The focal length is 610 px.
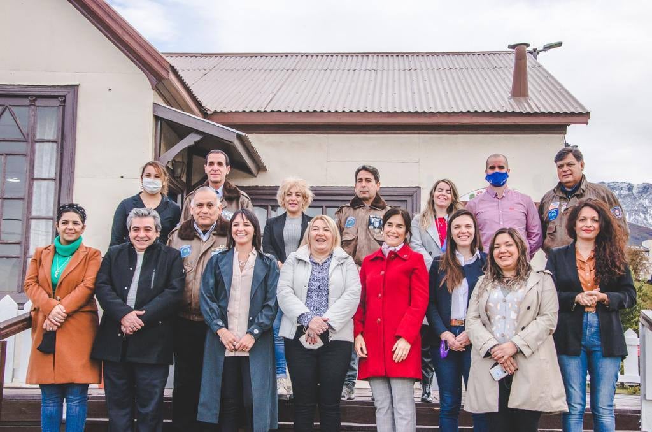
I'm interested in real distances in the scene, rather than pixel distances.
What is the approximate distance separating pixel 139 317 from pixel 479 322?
8.05ft

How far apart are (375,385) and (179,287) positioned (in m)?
1.63

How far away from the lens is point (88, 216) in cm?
677

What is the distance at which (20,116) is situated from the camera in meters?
7.02

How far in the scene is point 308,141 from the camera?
882cm

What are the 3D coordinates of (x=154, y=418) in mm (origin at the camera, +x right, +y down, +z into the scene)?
(-1258, 1482, 4449)

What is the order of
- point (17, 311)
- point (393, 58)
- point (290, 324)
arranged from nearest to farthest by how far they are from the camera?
point (290, 324) < point (17, 311) < point (393, 58)

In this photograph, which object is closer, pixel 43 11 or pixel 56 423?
pixel 56 423

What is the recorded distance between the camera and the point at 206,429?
4.55m

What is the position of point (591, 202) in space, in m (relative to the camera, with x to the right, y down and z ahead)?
(1.91, -0.10, 4.37)

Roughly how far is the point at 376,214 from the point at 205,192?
1.49 m

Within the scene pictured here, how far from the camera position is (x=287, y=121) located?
8633 millimetres

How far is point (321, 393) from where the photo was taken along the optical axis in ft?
14.4

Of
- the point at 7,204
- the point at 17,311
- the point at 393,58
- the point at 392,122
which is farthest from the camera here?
the point at 393,58

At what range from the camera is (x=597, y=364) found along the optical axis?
419 cm

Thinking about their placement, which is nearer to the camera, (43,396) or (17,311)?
(43,396)

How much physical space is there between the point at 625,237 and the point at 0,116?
662 cm

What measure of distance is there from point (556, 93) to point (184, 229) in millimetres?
6956

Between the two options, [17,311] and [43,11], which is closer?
[17,311]

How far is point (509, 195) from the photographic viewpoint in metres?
5.16

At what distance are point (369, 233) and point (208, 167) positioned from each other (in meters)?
1.54

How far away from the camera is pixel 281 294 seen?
4520mm

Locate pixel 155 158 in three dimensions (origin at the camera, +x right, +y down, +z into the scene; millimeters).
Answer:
(-1952, -658, 6930)
